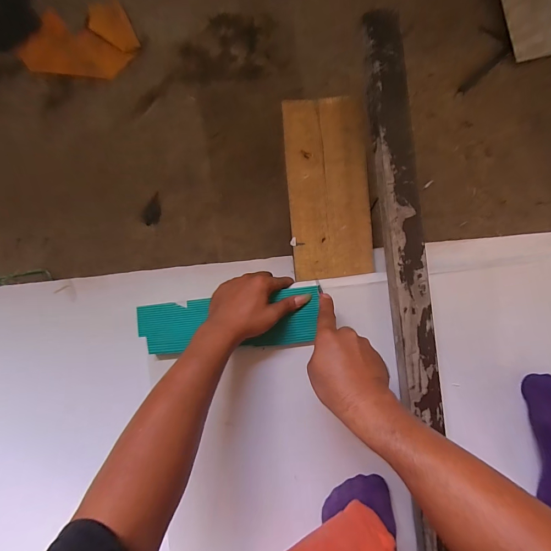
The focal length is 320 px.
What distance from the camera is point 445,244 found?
509 millimetres

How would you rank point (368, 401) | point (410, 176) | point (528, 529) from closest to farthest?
point (528, 529), point (368, 401), point (410, 176)

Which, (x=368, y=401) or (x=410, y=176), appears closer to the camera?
(x=368, y=401)

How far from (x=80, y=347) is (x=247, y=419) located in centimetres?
38.3

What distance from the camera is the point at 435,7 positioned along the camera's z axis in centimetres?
58.3

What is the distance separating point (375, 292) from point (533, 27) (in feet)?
1.796

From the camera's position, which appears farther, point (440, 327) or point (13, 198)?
point (13, 198)

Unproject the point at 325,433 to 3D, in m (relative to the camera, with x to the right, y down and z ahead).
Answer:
(0.080, 0.251, 0.499)

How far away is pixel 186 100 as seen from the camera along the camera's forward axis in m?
0.607

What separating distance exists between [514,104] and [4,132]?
0.927m

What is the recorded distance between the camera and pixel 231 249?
1.955 feet

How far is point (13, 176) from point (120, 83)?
0.863 ft

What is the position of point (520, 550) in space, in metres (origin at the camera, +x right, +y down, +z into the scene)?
(0.181, 0.203, 0.226)

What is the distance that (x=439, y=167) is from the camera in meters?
0.585

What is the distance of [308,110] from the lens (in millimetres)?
505

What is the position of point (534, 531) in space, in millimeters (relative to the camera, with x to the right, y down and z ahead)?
(197, 195, 234)

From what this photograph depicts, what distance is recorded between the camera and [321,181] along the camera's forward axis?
51.4 centimetres

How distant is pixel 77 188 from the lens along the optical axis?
0.610 meters

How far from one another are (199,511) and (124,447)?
27.4 cm

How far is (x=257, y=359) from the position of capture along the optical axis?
49.7cm

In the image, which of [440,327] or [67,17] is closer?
[440,327]

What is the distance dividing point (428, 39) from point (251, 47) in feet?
1.045

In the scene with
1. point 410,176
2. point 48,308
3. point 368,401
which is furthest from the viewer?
point 48,308
